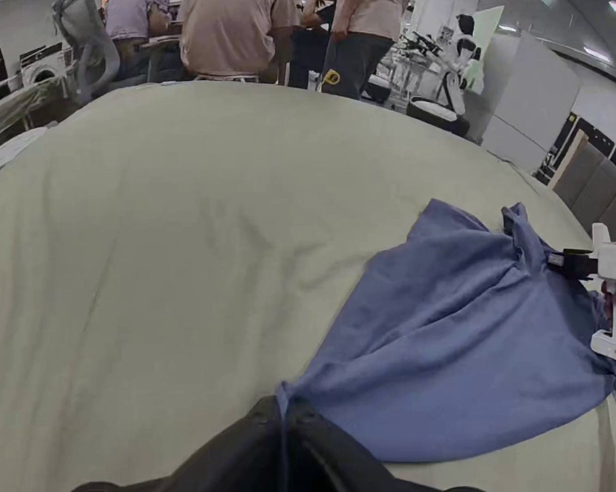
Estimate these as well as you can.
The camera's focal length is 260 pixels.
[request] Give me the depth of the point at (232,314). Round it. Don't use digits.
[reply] nineteen centimetres
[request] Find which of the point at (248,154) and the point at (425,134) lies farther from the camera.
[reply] the point at (425,134)
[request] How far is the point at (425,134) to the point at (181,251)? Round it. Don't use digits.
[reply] seventy-eight centimetres
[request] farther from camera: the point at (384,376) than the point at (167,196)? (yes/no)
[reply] no
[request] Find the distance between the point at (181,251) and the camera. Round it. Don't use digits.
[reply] twenty-two centimetres
